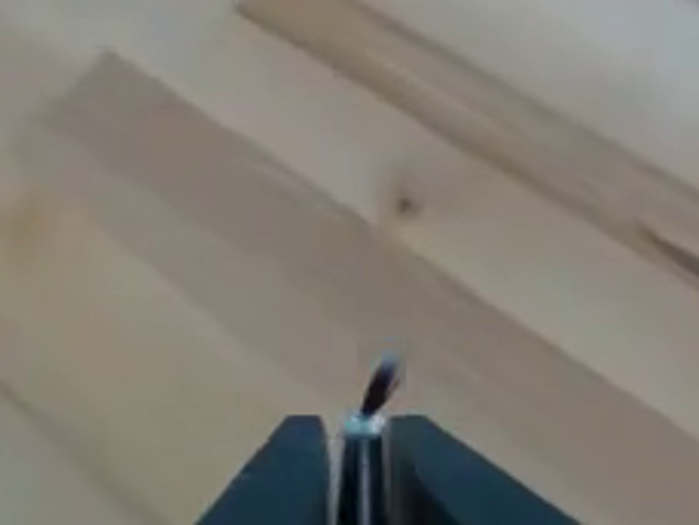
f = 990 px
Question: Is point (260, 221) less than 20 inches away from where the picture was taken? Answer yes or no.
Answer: Yes

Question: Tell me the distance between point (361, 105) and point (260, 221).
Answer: 1.7 inches

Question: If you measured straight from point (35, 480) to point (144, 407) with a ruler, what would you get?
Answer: 1.2 inches

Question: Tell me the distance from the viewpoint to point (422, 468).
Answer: 3.6 inches

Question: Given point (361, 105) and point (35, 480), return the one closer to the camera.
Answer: Point (35, 480)

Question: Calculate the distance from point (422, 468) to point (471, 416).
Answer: 6.0 inches

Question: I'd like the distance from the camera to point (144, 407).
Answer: 9.3 inches

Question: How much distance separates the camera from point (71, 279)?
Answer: 9.8 inches

